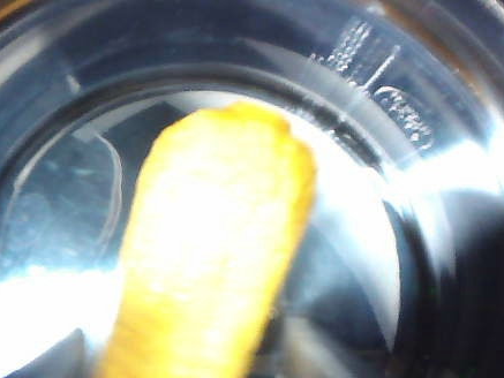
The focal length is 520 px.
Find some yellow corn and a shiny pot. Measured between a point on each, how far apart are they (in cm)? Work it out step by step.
Yellow corn: pixel (205, 301), depth ≈ 10.1 cm
Shiny pot: pixel (459, 184), depth ≈ 13.4 cm
Difference in the image plane ≈ 7.1 cm
Depth difference = 13.4 − 10.1 = 3.3 cm
Straight-line distance = √(difference in the image plane² + depth difference²) = √(7.1² + 3.3²) = 7.8 cm
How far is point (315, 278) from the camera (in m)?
0.144
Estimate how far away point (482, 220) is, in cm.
13.2
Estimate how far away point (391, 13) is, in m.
0.127
